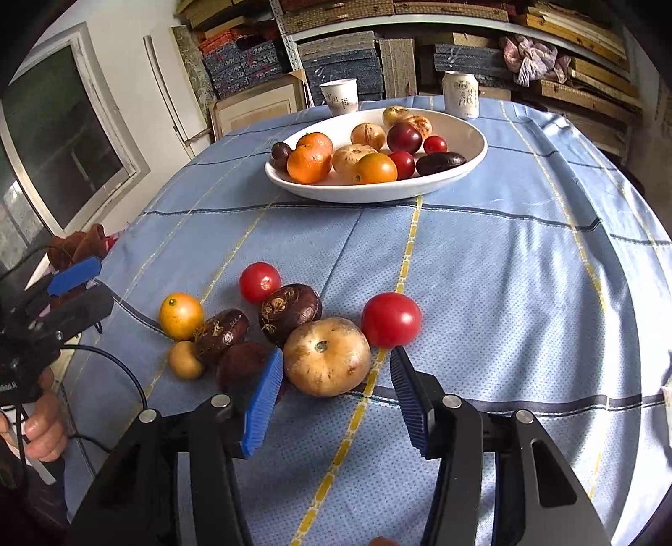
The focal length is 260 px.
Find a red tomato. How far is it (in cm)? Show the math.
Position in the image: (390, 317)
Endpoints: (361, 320), (421, 320)
Span in pixels = 421 - 361 = 60 px
Actual span ≈ 3.2 cm
Distance from the camera = focal length · actual span / span in pixels = 260 · 3.2 / 60 = 13.9 cm
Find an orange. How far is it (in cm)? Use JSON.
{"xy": [309, 164], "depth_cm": 23.6}
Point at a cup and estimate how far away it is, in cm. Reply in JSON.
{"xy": [339, 93], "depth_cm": 37.9}
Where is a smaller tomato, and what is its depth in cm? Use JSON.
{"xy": [435, 145], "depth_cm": 23.7}
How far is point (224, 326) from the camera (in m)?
0.146
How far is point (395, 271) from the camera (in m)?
0.176
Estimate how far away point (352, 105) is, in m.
0.405
